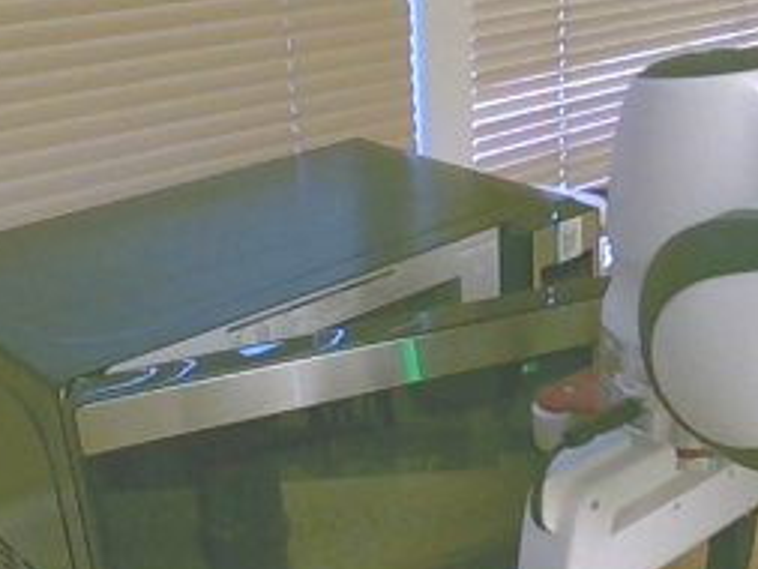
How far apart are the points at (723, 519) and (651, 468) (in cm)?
8.4
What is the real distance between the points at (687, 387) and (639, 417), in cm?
13.4
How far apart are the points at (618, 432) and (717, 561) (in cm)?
15.1
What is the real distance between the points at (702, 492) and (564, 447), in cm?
10.3
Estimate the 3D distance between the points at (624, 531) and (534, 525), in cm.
4.4
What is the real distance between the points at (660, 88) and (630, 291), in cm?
9.5
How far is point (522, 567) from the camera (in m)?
0.57
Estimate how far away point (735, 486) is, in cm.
63.2
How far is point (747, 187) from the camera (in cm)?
51.5
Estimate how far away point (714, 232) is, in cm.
43.1
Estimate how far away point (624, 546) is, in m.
0.58
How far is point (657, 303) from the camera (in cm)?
44.5
